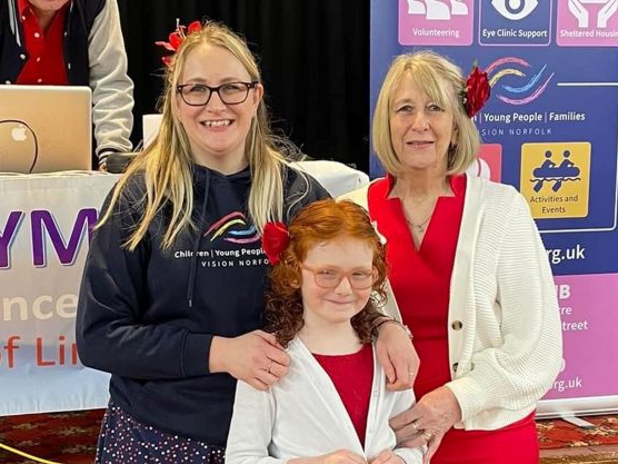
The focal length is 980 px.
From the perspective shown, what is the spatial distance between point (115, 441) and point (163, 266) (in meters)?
0.39

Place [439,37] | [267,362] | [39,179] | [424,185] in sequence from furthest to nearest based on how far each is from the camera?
[439,37] > [39,179] > [424,185] > [267,362]

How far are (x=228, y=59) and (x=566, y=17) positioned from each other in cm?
192

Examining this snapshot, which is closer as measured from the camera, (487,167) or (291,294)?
(291,294)

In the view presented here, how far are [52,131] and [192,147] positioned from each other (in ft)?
3.97

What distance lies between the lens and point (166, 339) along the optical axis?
1776 mm

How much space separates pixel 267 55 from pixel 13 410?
282 centimetres

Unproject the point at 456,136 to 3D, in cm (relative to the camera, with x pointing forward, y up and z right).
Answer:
(208, 20, 31)

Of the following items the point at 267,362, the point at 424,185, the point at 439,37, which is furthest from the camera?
the point at 439,37

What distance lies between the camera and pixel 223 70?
5.82ft

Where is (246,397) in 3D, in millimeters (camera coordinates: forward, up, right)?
(1750, -298, -113)

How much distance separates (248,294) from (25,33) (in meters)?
2.11

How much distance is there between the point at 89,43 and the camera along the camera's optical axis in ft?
12.1

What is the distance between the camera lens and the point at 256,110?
189cm

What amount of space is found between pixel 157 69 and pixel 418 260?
126 inches

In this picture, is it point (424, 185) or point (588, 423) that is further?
point (588, 423)

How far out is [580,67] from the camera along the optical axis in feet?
11.1

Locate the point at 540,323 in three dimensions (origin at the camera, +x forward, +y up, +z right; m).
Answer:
(2.03, -0.19, 0.48)

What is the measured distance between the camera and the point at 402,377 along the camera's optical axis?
1.77 metres

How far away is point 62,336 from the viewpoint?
111 inches

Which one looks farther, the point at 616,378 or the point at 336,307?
the point at 616,378

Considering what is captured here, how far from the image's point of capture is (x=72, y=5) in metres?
3.58

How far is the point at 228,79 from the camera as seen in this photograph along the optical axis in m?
1.78
